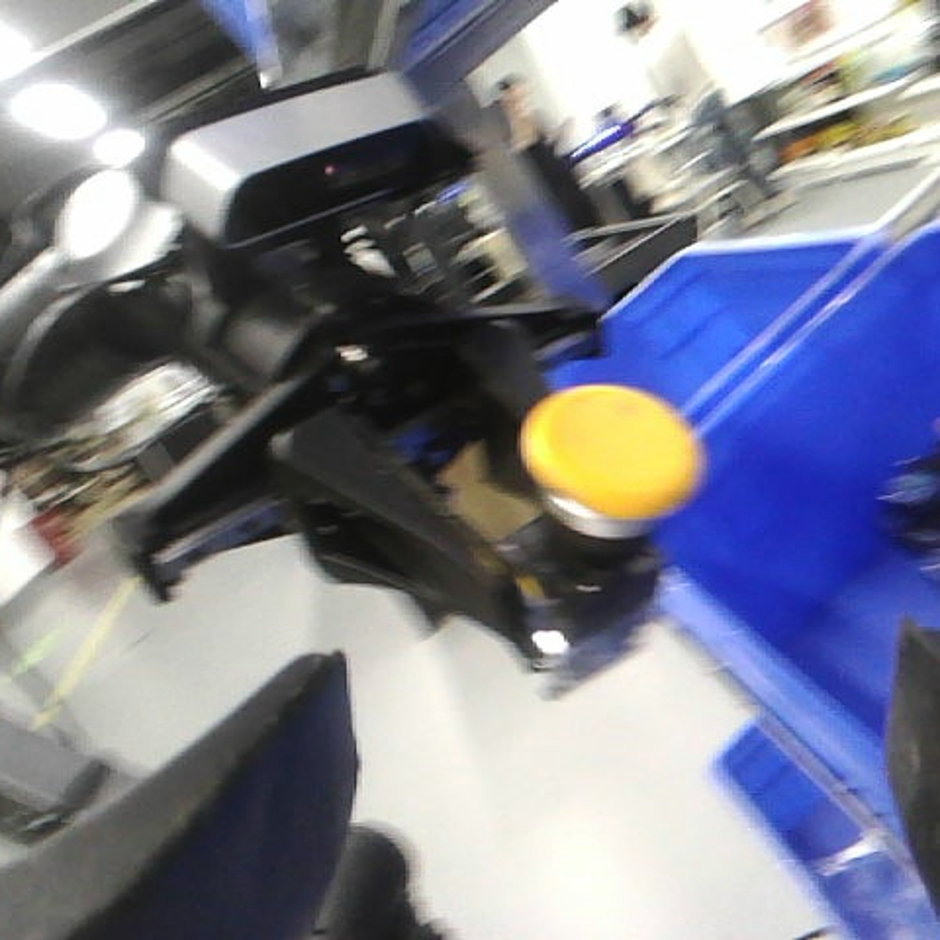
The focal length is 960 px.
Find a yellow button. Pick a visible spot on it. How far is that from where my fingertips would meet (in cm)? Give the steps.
Where the fingertips would meet: pixel (625, 712), depth ~ 11.7 cm
Yellow button: pixel (610, 449), depth ~ 20.4 cm
Ahead = object depth - fingertip depth = 20.4 - 11.7 = 8.7 cm
Right of the fingertips ~ -0.1 cm
Down from the fingertips ~ -3.2 cm
Straight-line distance = sqrt(ahead**2 + right**2 + down**2) = sqrt(8.7**2 + (-0.1)**2 + (-3.2)**2) = 9.3 cm
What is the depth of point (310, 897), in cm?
10.1
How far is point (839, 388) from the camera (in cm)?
65.9
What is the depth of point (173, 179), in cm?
25.0
